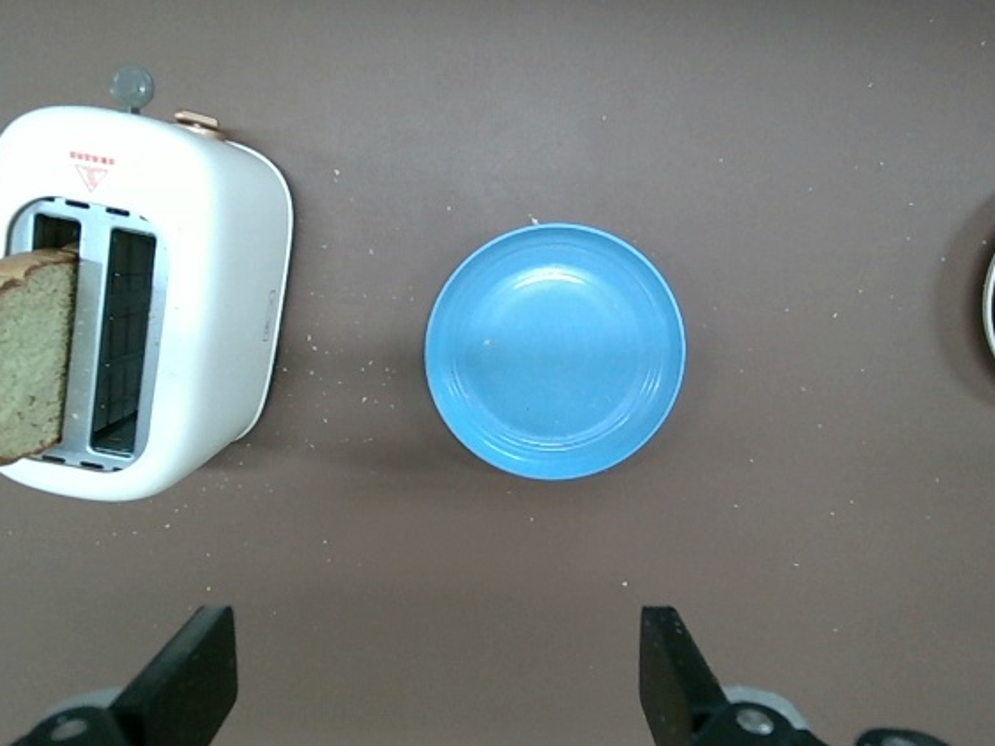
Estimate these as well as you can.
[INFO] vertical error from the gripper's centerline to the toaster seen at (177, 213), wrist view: Up by 124 millimetres
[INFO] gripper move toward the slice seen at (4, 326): Left by 219 millimetres, up by 65 millimetres and forward by 166 millimetres
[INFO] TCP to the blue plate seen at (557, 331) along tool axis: 377 millimetres
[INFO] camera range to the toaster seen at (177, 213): 367 millimetres
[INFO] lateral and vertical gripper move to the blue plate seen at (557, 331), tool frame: Right by 68 millimetres and up by 53 millimetres
